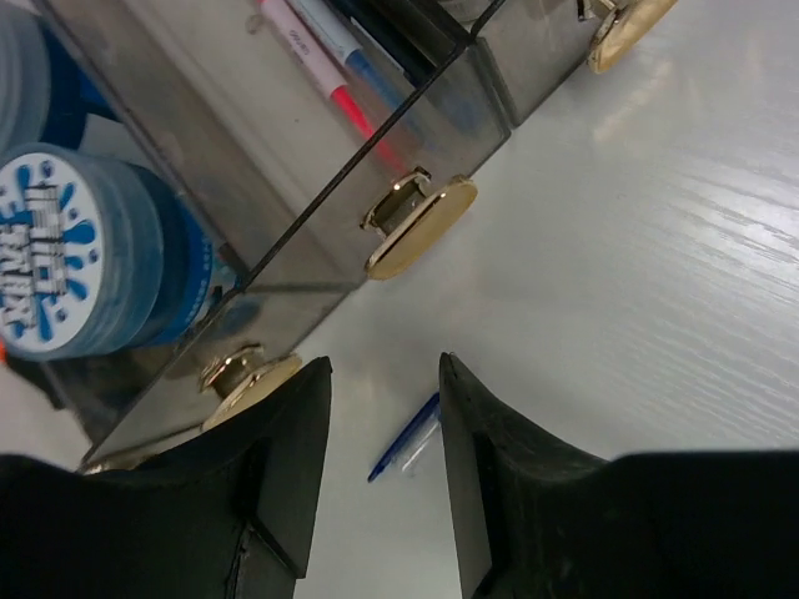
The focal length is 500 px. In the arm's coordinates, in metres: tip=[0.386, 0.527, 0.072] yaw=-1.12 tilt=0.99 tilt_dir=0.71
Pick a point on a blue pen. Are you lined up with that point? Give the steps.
Blue pen: pixel (381, 467)
Spot straight below the gripper: (420, 360)
Gap right in the image ≈ -0.016 m
Gap up in the image ≈ -0.040 m
Image right, in the arm's axes = (cos(yaw), sin(yaw)) = (cos(-1.12), sin(-1.12)) = (0.436, -0.900)
Image up, in the arm's axes = (-sin(yaw), cos(yaw)) = (0.900, 0.436)
Move = gap right × image right + gap up × image up = -0.016 × (0.436, -0.900) + (-0.040) × (0.900, 0.436) = (-0.043, -0.003) m
Target = tip + move = (0.386, 0.527) + (-0.043, -0.003) = (0.343, 0.524) m
Distance to move = √((-0.043)² + (-0.003)²) = 0.043 m
Lined up (within 0.02 m)? 0.043 ≥ 0.02, so no
